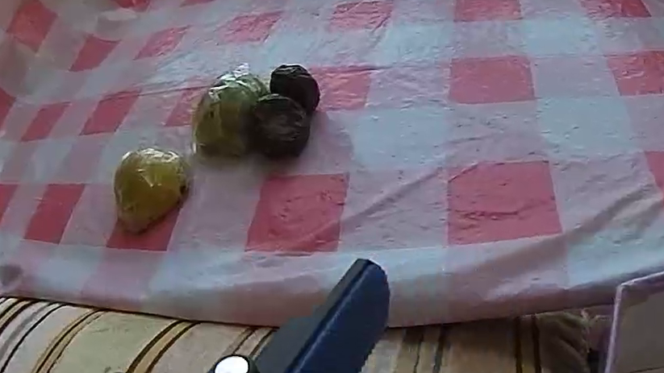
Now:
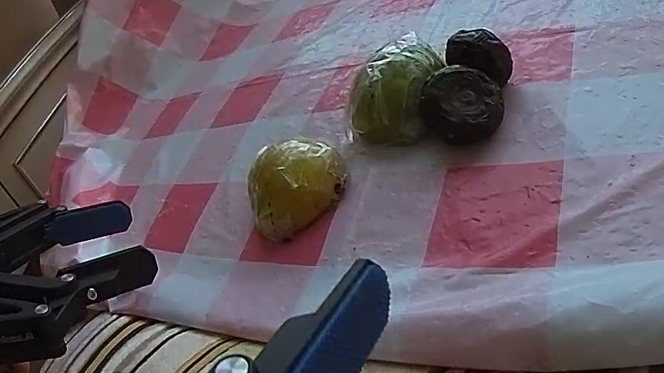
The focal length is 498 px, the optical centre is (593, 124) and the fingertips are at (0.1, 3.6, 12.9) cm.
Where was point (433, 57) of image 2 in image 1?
[260, 86]
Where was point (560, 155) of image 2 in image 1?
[348, 168]
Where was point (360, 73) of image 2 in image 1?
[203, 95]
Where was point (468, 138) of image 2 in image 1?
[281, 153]
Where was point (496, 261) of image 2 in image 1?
[295, 247]
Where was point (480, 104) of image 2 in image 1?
[291, 126]
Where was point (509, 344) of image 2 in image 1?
[299, 305]
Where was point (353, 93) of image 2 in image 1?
[197, 112]
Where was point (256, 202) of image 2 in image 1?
[120, 198]
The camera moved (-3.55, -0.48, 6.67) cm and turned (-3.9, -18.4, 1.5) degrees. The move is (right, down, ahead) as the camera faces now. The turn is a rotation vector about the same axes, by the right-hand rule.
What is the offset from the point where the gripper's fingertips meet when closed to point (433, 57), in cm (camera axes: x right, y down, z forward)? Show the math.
Match in image 1: (260, 86)
Lens distortion: too large to triangulate
Depth: about 25.8 cm
Right of the camera: about -8.6 cm
Down from the camera: about -3.6 cm
Offset = (right, down, depth) - fingertips = (-8.6, -3.6, 25.8) - (0.1, 3.6, 12.9) = (-8.7, -7.2, 12.9) cm
Between the fingers? no
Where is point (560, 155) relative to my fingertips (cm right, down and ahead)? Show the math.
Match in image 1: (348, 168)
Lens distortion: too large to triangulate
Depth: about 22.5 cm
Right of the camera = (x - centre x) * depth / focal length = (560 - 593) * 22.5 / 498 = -1.5 cm
Down from the camera = (y - centre y) * depth / focal length = (155 - 124) * 22.5 / 498 = 1.4 cm
Offset = (right, down, depth) - fingertips = (-1.5, 1.4, 22.5) - (0.1, 3.6, 12.9) = (-1.6, -2.2, 9.6) cm
Between the fingers? no
